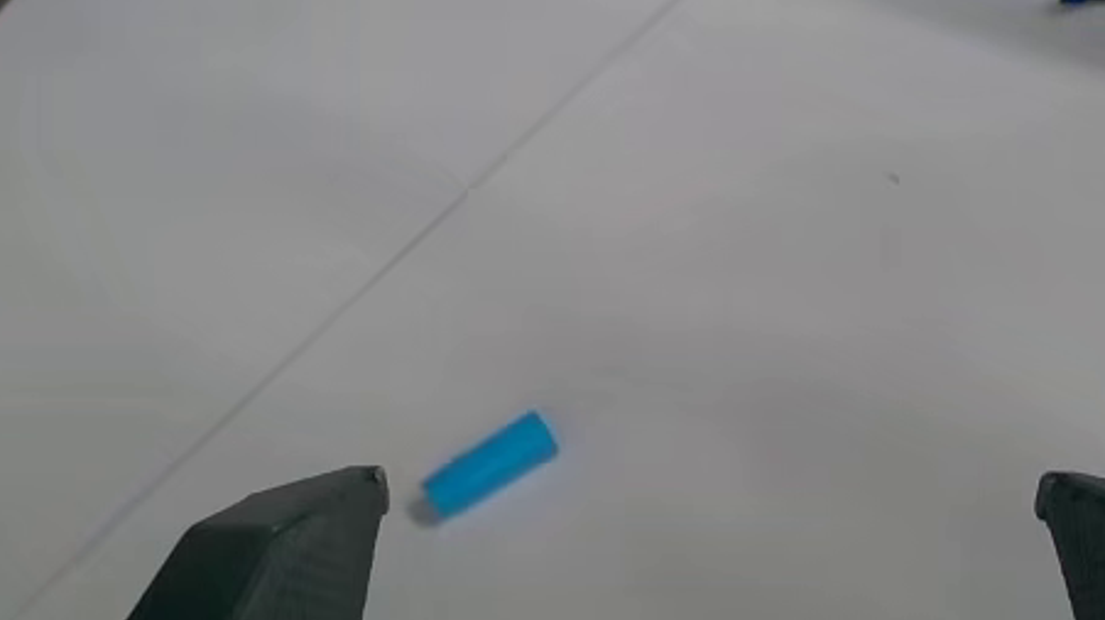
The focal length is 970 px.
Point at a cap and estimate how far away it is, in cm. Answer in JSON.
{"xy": [491, 466], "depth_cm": 22.5}
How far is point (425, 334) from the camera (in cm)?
26.3
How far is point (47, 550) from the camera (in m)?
0.246
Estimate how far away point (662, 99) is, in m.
0.303
